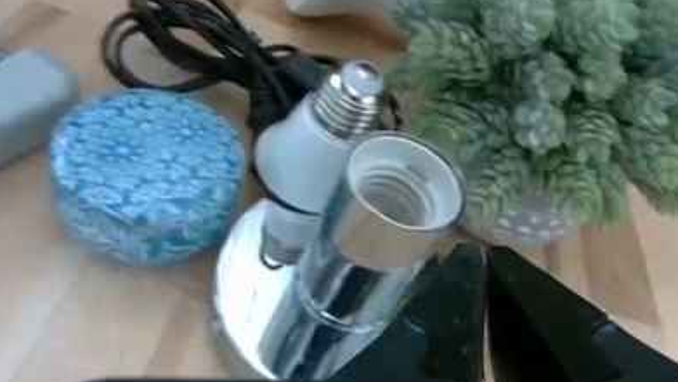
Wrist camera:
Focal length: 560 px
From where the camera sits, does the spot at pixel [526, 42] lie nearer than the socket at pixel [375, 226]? no
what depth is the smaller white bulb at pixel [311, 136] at 19.6 centimeters
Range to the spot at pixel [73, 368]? 18.8 centimeters
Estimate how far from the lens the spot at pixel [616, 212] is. 20.4 centimeters
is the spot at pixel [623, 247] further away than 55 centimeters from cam no
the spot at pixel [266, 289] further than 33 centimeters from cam no
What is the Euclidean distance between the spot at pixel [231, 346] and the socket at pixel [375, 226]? 7.4 centimeters
